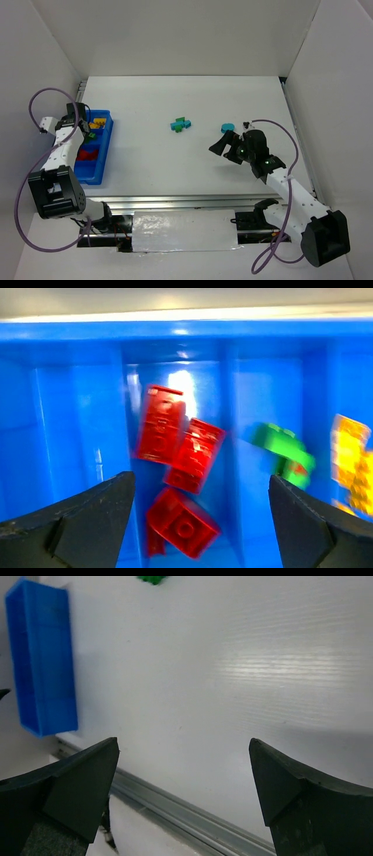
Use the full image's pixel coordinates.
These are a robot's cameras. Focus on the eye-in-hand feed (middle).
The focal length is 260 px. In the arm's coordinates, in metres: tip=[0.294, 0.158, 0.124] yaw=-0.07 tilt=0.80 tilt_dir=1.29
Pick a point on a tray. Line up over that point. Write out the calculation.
Tray: at (76, 421)
Where the gripper would land: (183, 459)
Error right in the image ≈ -0.094 m
Error up in the image ≈ 0.033 m
Image right, in the arm's axes = (cos(yaw), sin(yaw)) = (cos(-0.07), sin(-0.07)) = (0.998, -0.070)
Image up, in the arm's axes = (-sin(yaw), cos(yaw)) = (0.070, 0.998)
Move = error right · image right + error up · image up = -0.094 · (0.998, -0.070) + 0.033 · (0.070, 0.998) = (-0.092, 0.040) m
Target = tip + move = (0.294, 0.158) + (-0.092, 0.040) = (0.202, 0.198) m
Distance to move = √((-0.092)² + 0.040²) = 0.100 m
Lined up already (within 0.02 m)? 0.100 ≥ 0.02, so no
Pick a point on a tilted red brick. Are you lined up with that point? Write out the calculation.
Tilted red brick: at (184, 522)
Where the gripper would land: (183, 459)
Error right in the image ≈ -0.001 m
Error up in the image ≈ -0.050 m
Image right, in the arm's axes = (cos(yaw), sin(yaw)) = (cos(-0.07), sin(-0.07)) = (0.998, -0.070)
Image up, in the arm's axes = (-sin(yaw), cos(yaw)) = (0.070, 0.998)
Move = error right · image right + error up · image up = -0.001 · (0.998, -0.070) + (-0.050) · (0.070, 0.998) = (-0.004, -0.050) m
Target = tip + move = (0.294, 0.158) + (-0.004, -0.050) = (0.290, 0.108) m
Distance to move = √((-0.004)² + (-0.050)²) = 0.050 m
Lined up (within 0.02 m)? 0.050 ≥ 0.02, so no
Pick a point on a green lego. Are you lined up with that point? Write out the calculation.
Green lego: at (284, 447)
Where the gripper would land: (183, 459)
Error right in the image ≈ 0.083 m
Error up in the image ≈ 0.012 m
Image right, in the arm's axes = (cos(yaw), sin(yaw)) = (cos(-0.07), sin(-0.07)) = (0.998, -0.070)
Image up, in the arm's axes = (-sin(yaw), cos(yaw)) = (0.070, 0.998)
Move = error right · image right + error up · image up = 0.083 · (0.998, -0.070) + 0.012 · (0.070, 0.998) = (0.084, 0.006) m
Target = tip + move = (0.294, 0.158) + (0.084, 0.006) = (0.378, 0.164) m
Distance to move = √(0.084² + 0.006²) = 0.084 m
Lined up (within 0.02 m)? 0.084 ≥ 0.02, so no
